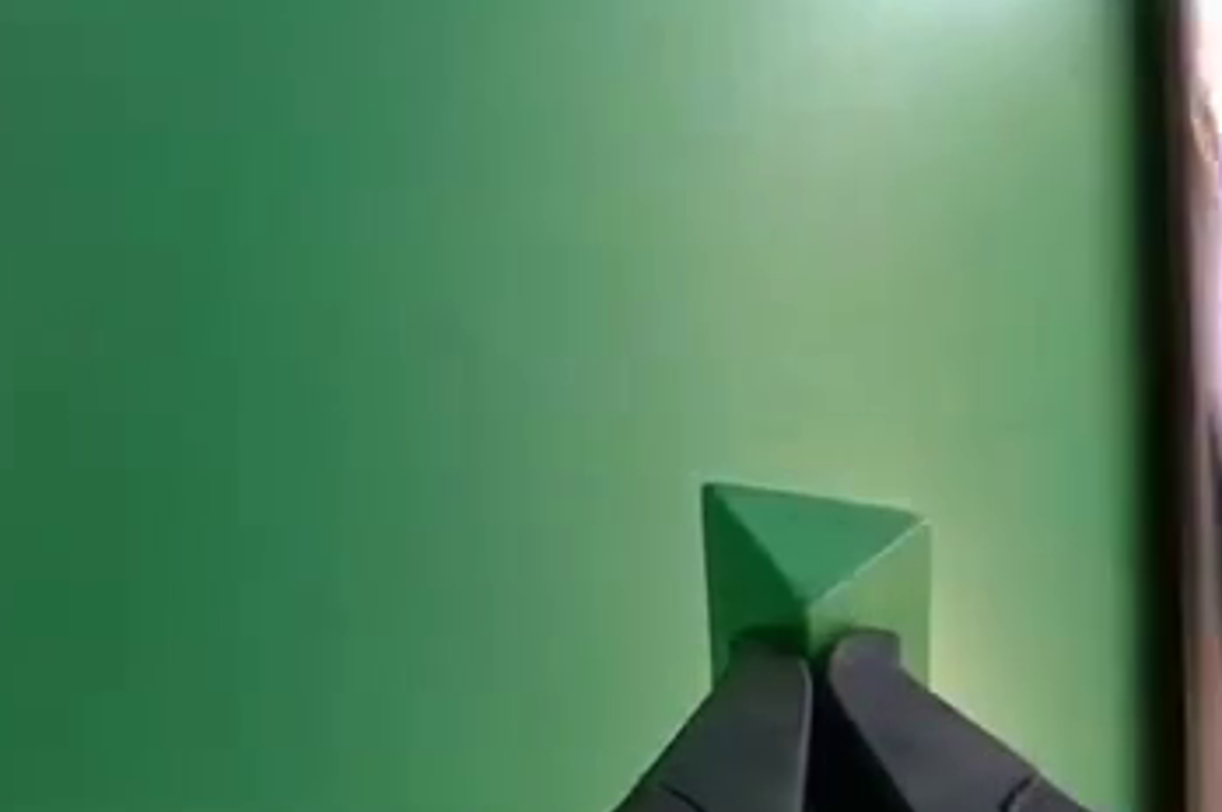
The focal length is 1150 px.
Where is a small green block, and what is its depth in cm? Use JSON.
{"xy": [814, 565], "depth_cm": 10.5}
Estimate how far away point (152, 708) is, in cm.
17.7
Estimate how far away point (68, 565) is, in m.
0.169
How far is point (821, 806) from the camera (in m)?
0.089
